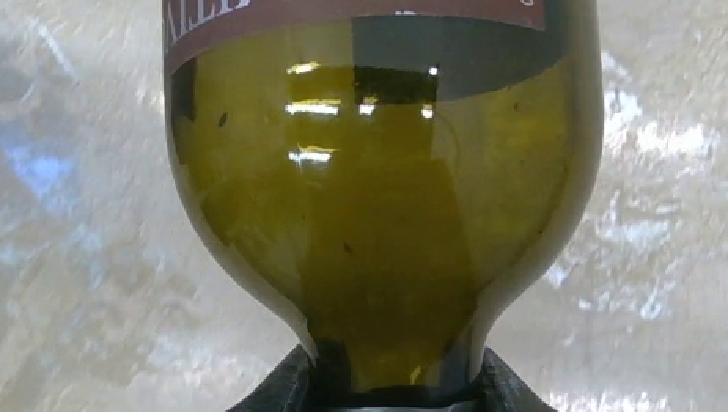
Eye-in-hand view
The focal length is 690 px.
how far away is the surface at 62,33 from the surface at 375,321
~17.9cm
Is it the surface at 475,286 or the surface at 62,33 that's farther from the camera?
the surface at 62,33
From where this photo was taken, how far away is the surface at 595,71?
~10.8cm
